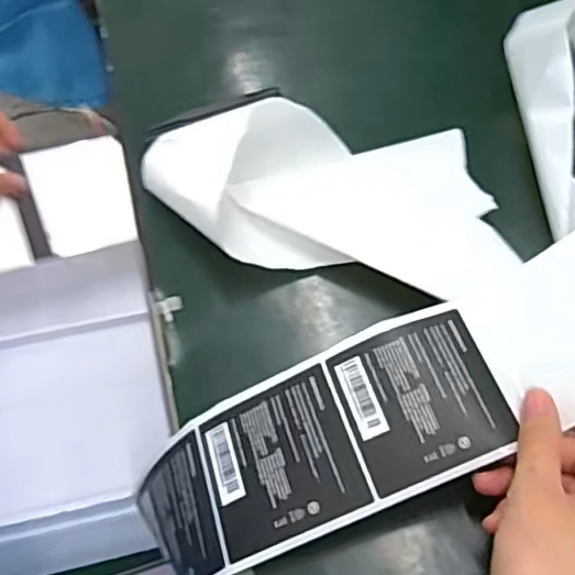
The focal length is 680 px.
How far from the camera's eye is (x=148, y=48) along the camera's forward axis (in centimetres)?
62.5

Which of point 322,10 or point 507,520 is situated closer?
point 507,520

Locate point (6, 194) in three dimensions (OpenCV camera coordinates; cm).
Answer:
(-21.7, -7.2, 56.0)

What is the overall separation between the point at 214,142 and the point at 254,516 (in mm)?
234

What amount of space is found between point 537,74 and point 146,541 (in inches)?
18.40

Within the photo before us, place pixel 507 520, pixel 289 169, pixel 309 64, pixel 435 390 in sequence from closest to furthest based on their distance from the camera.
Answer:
pixel 507 520 < pixel 435 390 < pixel 289 169 < pixel 309 64

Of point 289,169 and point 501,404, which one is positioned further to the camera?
point 289,169

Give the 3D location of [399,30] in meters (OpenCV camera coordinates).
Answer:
(0.095, -0.216, 0.578)

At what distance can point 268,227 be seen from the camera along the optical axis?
457mm

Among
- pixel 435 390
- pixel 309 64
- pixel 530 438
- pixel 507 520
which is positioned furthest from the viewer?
pixel 309 64

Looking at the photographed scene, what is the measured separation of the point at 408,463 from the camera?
1.085ft

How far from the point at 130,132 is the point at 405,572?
0.420 m

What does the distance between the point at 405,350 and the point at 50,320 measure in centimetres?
35.9

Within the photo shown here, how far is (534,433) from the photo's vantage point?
30.8 cm

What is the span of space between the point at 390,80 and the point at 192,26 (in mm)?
199

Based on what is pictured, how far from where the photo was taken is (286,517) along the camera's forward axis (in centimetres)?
33.8

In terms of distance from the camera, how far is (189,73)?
1.989ft

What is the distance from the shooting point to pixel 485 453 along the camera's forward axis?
324 mm

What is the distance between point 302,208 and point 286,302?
0.244 ft

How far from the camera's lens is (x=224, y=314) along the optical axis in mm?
442

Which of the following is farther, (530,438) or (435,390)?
(435,390)

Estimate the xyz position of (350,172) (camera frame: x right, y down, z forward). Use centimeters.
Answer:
(4.5, -8.1, 48.5)

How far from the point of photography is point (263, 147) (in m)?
0.471
